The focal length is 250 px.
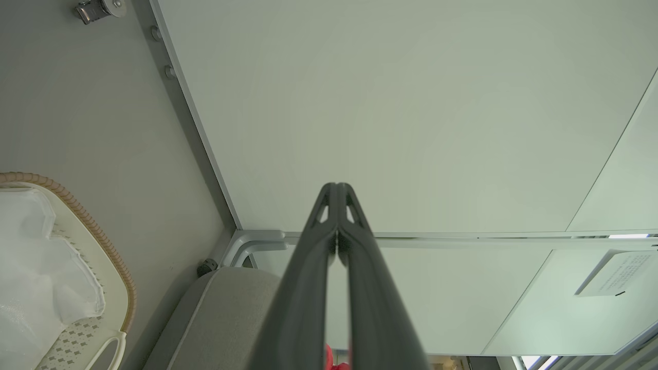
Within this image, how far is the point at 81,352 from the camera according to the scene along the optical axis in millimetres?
347

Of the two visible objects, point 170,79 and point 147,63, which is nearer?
point 147,63

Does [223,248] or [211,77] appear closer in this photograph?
[211,77]

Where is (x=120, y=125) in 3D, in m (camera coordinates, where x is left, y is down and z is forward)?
(0.455, -0.110, 0.526)

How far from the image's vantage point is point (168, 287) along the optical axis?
655 millimetres

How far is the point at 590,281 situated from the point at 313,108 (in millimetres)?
1165

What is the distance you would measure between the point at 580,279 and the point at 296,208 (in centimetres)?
106.5

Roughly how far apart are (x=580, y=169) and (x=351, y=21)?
0.724 metres

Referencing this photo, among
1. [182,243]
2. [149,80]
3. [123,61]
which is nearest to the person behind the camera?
[123,61]

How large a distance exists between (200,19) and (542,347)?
6.242 feet

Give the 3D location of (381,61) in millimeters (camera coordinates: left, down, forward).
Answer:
(-117, -261, 569)

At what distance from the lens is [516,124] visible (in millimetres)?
608

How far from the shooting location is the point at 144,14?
578 millimetres

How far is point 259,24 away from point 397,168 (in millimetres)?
502

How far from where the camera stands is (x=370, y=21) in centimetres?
52.5

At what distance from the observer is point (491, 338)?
1.165 m

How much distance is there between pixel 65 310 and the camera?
0.365 m

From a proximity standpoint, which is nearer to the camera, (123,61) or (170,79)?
(123,61)

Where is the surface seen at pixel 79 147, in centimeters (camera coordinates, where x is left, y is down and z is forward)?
(46.5, -5.3, 44.1)

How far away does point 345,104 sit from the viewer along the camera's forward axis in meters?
0.631

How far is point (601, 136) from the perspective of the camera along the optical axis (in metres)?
0.598

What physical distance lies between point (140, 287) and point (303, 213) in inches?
18.62

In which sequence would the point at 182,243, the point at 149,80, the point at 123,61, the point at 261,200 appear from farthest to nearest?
the point at 261,200 > the point at 182,243 > the point at 149,80 > the point at 123,61
